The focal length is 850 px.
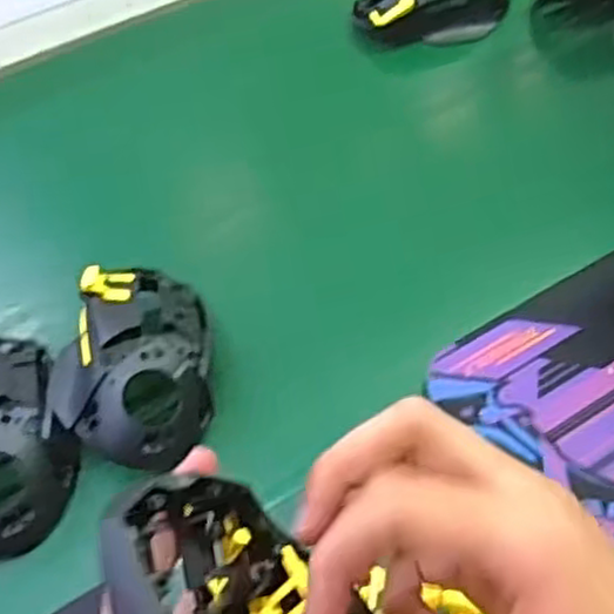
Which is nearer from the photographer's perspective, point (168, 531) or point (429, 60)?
point (168, 531)

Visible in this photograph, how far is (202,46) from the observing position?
0.774 meters

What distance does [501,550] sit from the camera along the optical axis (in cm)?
23.4

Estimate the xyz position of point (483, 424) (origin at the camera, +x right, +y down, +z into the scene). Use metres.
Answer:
(0.084, 0.056, 0.398)

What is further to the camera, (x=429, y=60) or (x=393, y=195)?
(x=393, y=195)

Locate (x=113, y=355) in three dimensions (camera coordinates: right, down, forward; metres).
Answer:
(-0.091, 0.023, 0.406)

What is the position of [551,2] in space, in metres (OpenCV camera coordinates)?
(0.180, -0.224, 0.616)

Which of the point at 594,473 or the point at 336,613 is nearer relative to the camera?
the point at 336,613

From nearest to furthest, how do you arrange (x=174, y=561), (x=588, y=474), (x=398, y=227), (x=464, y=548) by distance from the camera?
(x=464, y=548)
(x=174, y=561)
(x=588, y=474)
(x=398, y=227)

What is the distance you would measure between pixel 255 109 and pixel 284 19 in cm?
8.5

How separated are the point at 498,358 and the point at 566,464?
0.211 ft

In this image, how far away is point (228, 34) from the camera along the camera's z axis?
2.539 feet

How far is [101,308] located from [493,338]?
0.644 ft

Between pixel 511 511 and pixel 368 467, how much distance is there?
0.047 m

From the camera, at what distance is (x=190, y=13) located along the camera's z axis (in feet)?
2.509

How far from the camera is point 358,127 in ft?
2.593

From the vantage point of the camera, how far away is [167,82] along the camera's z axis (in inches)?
30.54

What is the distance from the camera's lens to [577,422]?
0.393 metres

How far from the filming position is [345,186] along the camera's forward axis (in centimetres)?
79.3

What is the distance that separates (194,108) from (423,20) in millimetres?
265

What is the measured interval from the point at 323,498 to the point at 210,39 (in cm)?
60.0

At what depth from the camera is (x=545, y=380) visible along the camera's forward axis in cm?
40.9

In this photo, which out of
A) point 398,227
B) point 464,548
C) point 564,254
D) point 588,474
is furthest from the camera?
point 398,227
